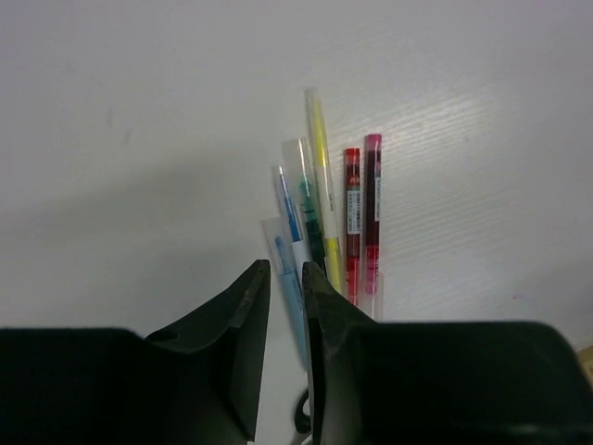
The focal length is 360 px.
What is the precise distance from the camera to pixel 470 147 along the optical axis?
0.25 metres

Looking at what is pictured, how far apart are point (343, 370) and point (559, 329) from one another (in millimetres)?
297

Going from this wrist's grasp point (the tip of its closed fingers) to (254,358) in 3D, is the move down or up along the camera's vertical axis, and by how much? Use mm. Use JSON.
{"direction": "down", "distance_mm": 27}

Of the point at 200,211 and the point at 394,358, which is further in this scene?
the point at 200,211

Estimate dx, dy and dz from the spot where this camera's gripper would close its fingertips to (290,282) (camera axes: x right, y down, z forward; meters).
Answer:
(0.000, 0.022, 0.101)

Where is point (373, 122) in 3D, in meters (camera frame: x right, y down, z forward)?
(0.050, -0.070, 0.243)

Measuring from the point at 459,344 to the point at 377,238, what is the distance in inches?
8.63

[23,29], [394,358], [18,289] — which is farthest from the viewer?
[18,289]

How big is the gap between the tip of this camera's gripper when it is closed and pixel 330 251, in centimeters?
10.1

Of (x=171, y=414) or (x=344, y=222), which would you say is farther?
(x=344, y=222)

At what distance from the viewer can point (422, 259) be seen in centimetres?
25.8

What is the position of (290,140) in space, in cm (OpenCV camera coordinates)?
(-0.6, -5.8, 24.3)

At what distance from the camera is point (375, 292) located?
0.26m

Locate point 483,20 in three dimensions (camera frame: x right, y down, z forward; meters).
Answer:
(0.121, -0.136, 0.236)

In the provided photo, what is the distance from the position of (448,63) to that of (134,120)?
21.2 cm

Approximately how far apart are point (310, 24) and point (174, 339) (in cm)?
22.5

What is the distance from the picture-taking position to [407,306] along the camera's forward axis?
263 millimetres

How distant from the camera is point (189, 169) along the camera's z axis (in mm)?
244

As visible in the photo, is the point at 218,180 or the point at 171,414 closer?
the point at 171,414

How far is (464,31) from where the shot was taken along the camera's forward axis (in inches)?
9.31

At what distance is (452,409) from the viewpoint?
0.03 m

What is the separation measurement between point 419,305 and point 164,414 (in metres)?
0.24

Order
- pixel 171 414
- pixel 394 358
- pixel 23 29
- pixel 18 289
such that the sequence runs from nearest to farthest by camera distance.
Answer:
pixel 394 358 → pixel 171 414 → pixel 23 29 → pixel 18 289

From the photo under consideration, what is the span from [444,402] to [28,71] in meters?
0.30

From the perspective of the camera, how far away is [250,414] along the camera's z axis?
11.0 centimetres

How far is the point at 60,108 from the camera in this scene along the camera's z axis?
235 mm

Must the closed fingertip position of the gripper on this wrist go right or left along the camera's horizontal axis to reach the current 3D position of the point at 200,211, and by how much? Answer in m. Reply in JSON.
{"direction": "left", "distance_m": 0.061}
